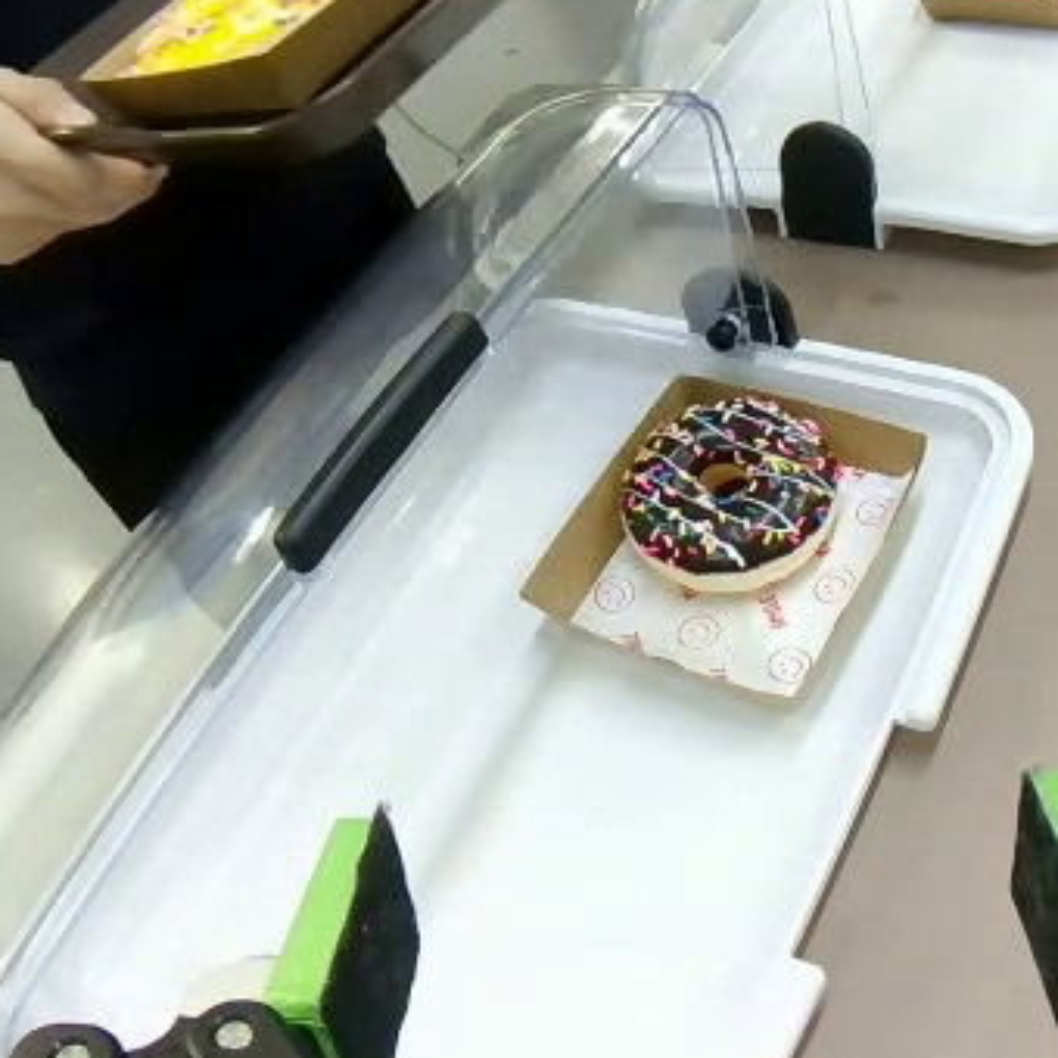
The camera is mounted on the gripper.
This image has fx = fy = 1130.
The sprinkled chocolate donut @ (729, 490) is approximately 9.2 centimeters in width.
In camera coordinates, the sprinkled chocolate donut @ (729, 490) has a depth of 47.9 centimeters.
